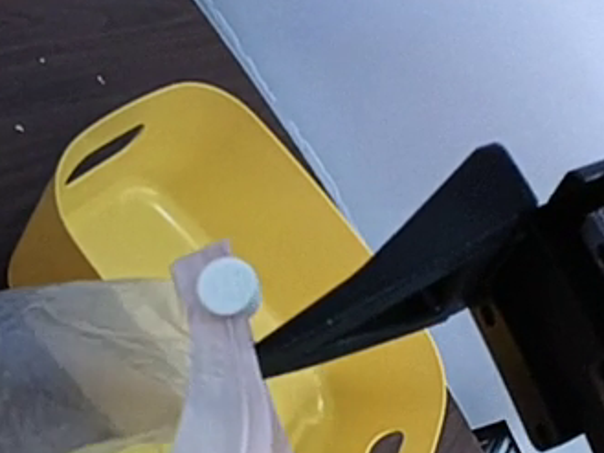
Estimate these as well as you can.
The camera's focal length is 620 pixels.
Which is closest to the camera between the spot at (x=401, y=265) and the spot at (x=259, y=184)? -> The spot at (x=401, y=265), by the look of it.
I need to know which of the spot at (x=294, y=442) and the spot at (x=566, y=85) is farther from the camera. -> Looks like the spot at (x=566, y=85).
Estimate, in the real 3D scene, the distance from the spot at (x=401, y=265) to the spot at (x=311, y=140). In centimetres, please. -> About 62.8 centimeters, straight-line.
